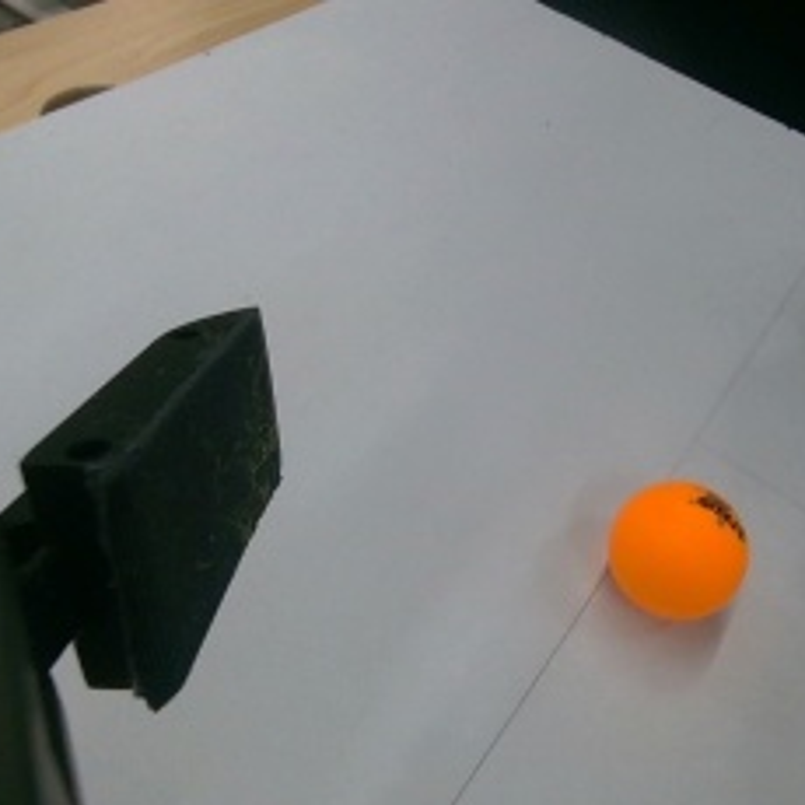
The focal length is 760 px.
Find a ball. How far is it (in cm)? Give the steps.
Pixel: (677, 547)
Endpoints: (607, 551), (747, 551)
Apparent size = 747 - 607 = 140 px
Actual size: about 3.9 cm
Distance = focal length * actual size / apparent size = 760 * 3.9 / 140 = 21.2 cm
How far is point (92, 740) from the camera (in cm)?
18.2
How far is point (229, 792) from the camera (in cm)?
18.1
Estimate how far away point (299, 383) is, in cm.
26.0
